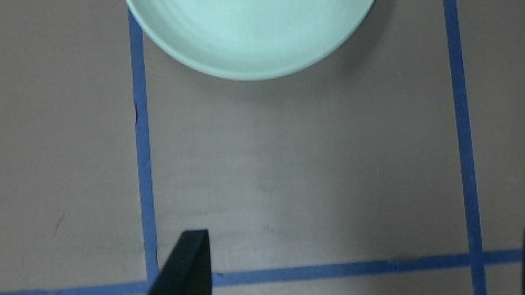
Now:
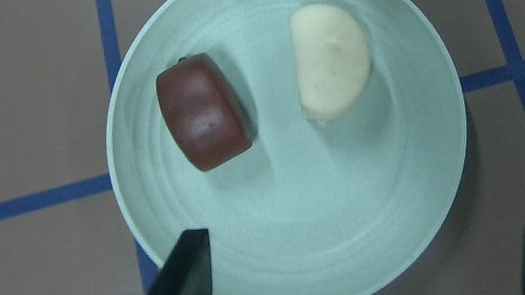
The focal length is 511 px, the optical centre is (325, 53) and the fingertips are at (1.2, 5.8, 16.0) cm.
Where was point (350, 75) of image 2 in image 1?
out of view
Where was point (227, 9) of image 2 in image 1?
out of view
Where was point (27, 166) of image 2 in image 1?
out of view
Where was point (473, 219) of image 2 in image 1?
[380, 44]
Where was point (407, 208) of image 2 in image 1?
[331, 22]
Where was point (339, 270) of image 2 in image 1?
[273, 55]
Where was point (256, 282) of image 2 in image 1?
[214, 54]
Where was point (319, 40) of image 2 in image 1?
out of view
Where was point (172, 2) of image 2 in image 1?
out of view
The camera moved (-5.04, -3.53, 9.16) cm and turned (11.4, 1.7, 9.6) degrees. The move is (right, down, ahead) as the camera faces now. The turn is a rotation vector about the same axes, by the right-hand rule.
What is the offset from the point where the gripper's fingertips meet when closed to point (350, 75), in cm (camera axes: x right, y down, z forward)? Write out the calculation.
In image 1: out of view, so can't triangulate
Estimated depth ≈ 27.4 cm
Right of the camera = (x − centre x) × depth ÷ focal length = (350 − 325) × 27.4 ÷ 511 = 1.3 cm
Down from the camera = (y − centre y) × depth ÷ focal length = (75 − 53) × 27.4 ÷ 511 = 1.2 cm
From the fingertips = (right, down, depth) − fingertips = (1.3, 1.2, 27.4) − (1.2, 5.8, 16.0) = (0.1, -4.6, 11.4) cm
Would closing now pinch that exact spot? no
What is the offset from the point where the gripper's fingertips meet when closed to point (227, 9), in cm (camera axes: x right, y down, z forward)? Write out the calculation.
In image 1: out of view, so can't triangulate
Estimated depth ≈ 31.7 cm
Right of the camera = (x − centre x) × depth ÷ focal length = (227 − 325) × 31.7 ÷ 511 = -6.1 cm
Down from the camera = (y − centre y) × depth ÷ focal length = (9 − 53) × 31.7 ÷ 511 = -2.7 cm
From the fingertips = (right, down, depth) − fingertips = (-6.1, -2.7, 31.7) − (1.2, 5.8, 16.0) = (-7.3, -8.5, 15.7) cm
Would closing now pinch that exact spot? no
